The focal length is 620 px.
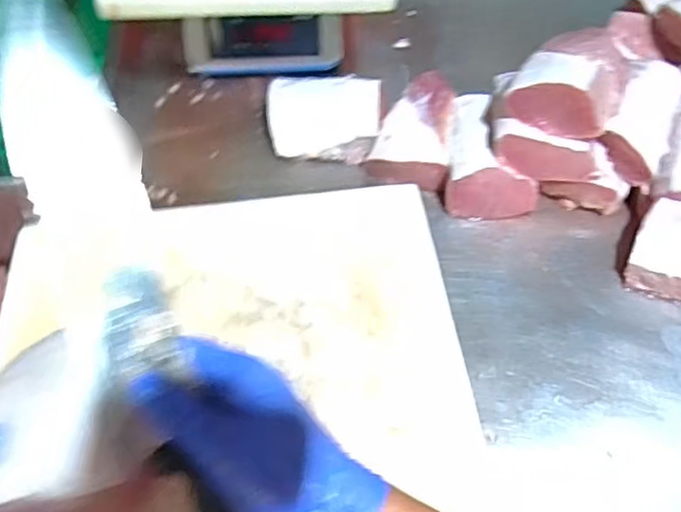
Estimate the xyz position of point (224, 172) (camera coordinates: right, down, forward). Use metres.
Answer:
(-0.161, -0.116, 0.853)

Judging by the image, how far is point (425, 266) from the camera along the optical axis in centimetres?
55.0

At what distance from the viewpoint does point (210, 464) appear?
0.985 feet

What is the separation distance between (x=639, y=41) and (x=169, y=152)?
691 mm

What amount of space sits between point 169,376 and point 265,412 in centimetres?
5.9

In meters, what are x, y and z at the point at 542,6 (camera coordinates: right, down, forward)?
(0.391, -0.483, 1.196)

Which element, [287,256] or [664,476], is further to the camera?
[664,476]

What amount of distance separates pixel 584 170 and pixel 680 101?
177mm

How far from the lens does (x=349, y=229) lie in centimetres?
58.5

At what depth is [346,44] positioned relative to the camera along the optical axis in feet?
3.259

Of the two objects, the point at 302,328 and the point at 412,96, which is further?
the point at 412,96

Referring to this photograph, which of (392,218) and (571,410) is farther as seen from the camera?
(571,410)

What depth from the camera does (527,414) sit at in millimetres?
662

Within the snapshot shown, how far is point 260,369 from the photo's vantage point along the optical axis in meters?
0.318

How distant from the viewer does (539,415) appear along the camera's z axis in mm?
662

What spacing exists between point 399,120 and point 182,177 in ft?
0.997

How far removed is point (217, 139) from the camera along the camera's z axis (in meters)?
0.890

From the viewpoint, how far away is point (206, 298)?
1.746 ft

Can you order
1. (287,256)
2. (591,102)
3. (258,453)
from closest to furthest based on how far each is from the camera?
(258,453)
(287,256)
(591,102)

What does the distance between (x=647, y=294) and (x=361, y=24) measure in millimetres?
600

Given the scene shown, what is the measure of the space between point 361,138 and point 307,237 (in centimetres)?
30.3

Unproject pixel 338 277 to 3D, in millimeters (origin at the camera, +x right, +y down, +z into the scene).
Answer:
(-2, 19, 554)

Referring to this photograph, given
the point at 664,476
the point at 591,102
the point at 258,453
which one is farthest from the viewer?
the point at 591,102
